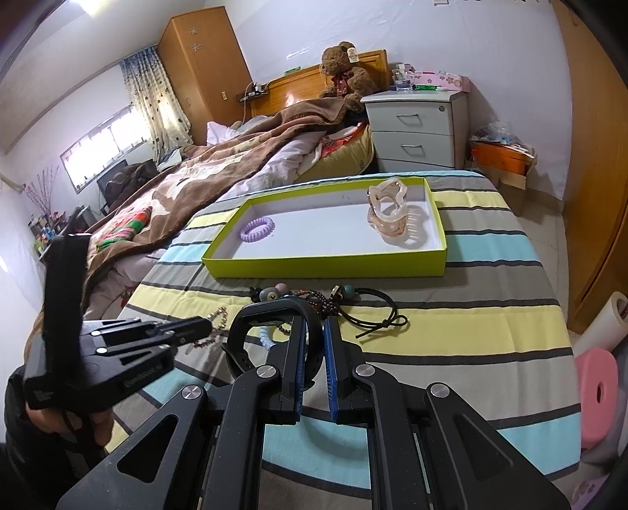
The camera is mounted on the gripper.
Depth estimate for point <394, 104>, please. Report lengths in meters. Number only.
0.800
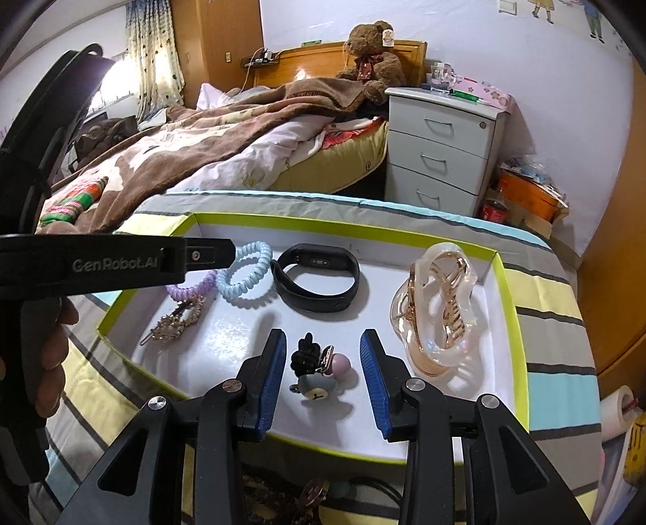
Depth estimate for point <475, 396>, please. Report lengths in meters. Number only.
0.120
